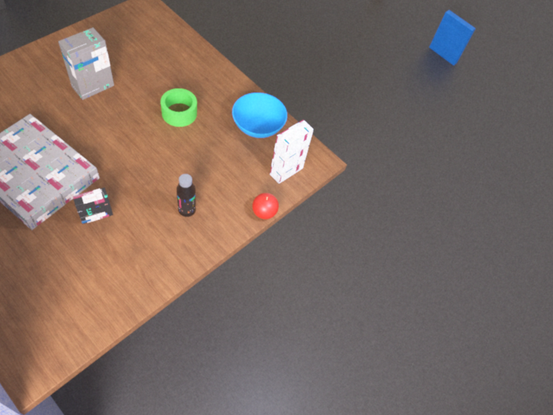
The bowl at (259, 115) lies at roughly 1.53 meters from the camera.
The box at (86, 62) lies at roughly 1.41 meters from the camera.
Pixel (0, 188) lies at roughly 1.26 meters from the camera.
Pixel (302, 221) lies at roughly 2.40 meters from the camera.
The bottle at (186, 196) lies at roughly 1.26 meters from the camera.
